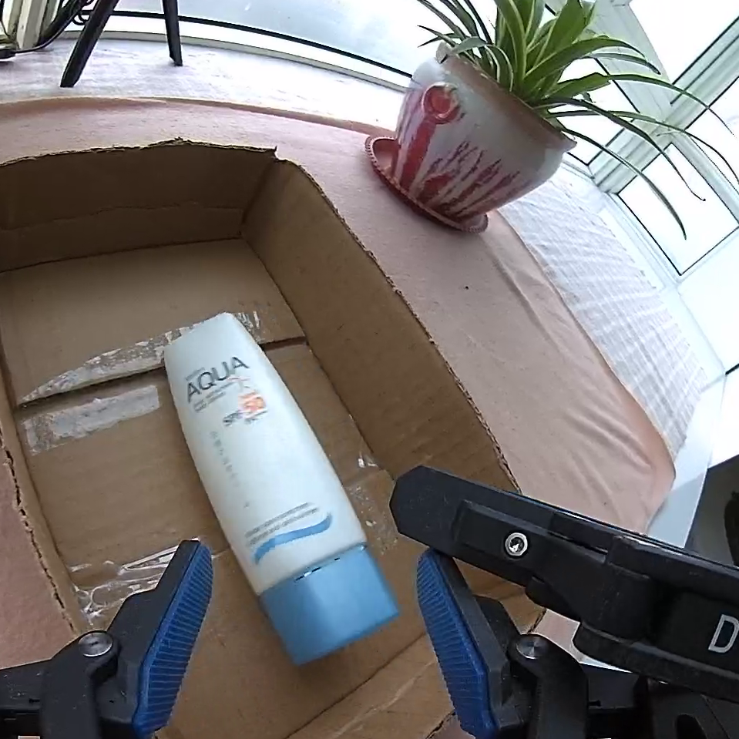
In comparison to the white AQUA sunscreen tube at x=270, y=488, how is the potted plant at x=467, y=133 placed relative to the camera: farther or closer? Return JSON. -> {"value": "farther"}
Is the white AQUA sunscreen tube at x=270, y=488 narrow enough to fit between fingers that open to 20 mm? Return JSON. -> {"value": false}
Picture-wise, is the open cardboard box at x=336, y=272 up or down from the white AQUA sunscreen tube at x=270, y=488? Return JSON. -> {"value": "up"}
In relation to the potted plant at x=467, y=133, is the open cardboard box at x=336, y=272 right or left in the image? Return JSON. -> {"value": "left"}
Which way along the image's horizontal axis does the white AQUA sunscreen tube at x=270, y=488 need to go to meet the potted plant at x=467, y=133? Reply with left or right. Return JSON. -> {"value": "right"}
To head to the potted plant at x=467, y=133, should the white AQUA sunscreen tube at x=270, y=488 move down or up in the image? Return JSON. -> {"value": "up"}
